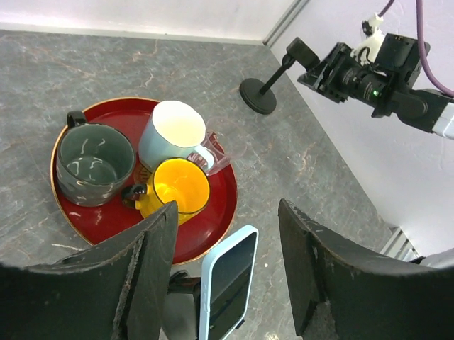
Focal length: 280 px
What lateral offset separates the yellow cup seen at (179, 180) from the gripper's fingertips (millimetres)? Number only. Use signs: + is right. -80
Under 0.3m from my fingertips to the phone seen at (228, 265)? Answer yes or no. yes
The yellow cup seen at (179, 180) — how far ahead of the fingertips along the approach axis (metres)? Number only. 0.19
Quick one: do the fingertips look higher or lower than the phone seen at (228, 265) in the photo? higher
